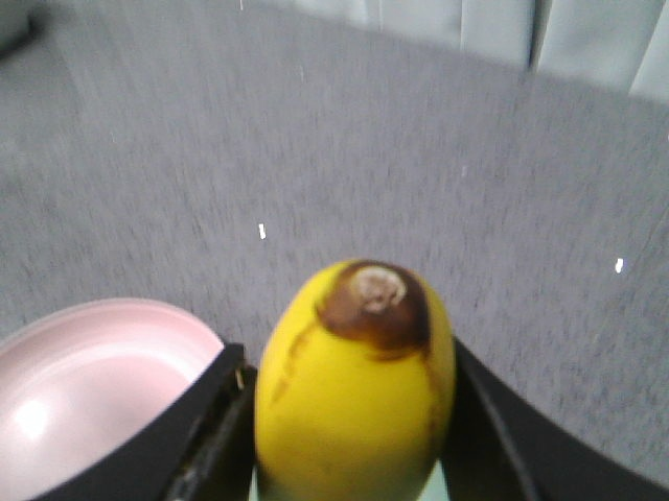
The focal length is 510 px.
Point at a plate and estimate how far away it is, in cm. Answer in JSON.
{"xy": [91, 371], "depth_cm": 34.6}
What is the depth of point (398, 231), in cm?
41.4
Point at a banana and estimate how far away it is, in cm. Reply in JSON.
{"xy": [356, 386], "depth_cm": 8.2}
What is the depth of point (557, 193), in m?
0.429
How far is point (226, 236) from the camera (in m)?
0.424
